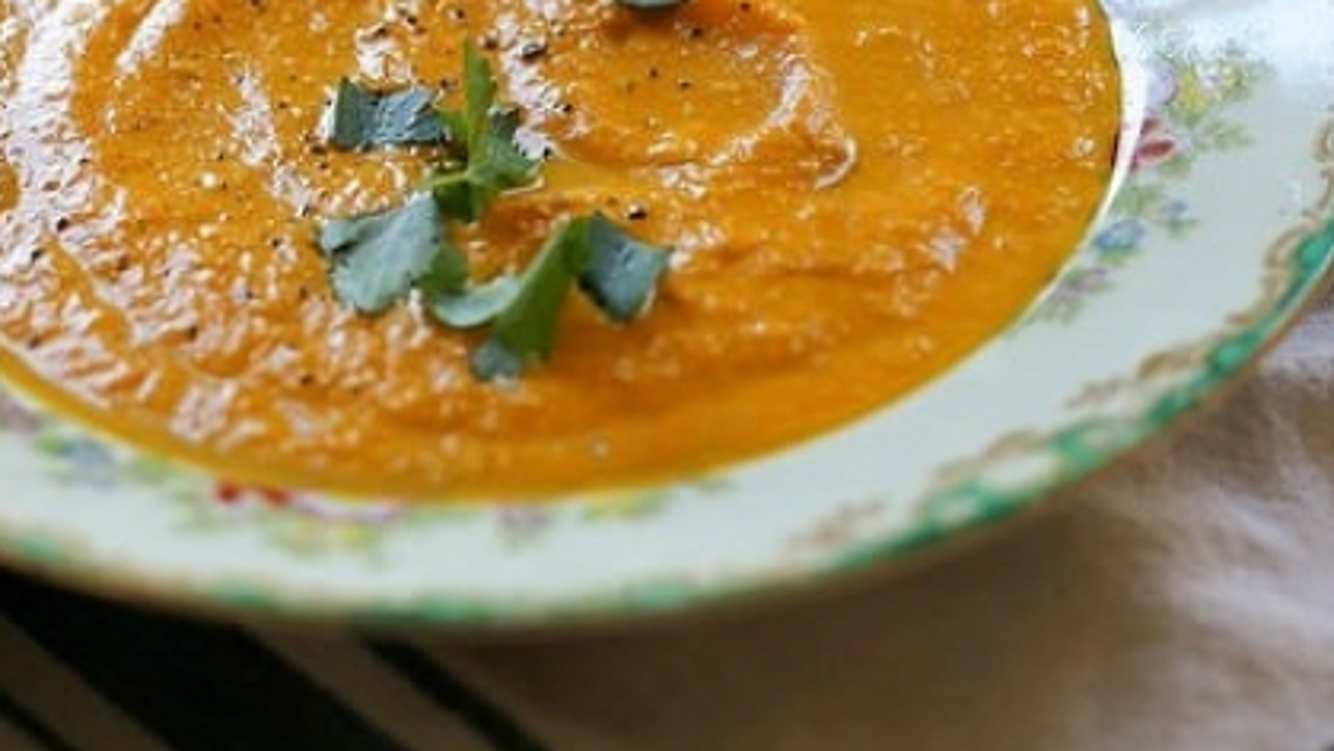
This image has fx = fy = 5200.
Any idea how far the chopped parsley garnish at x=460, y=202 is from pixel x=1045, y=631? [m]
=> About 0.100 m apart.
Please compute the straight-line distance between pixel x=386, y=396 and pixel x=151, y=243. [m]
=> Close to 0.047 m.
distance camera pixel x=1055, y=622
[m]
=> I'd say 0.696 m.
Report the depth value at the chopped parsley garnish at x=460, y=202. [m]
=> Around 0.712 m.
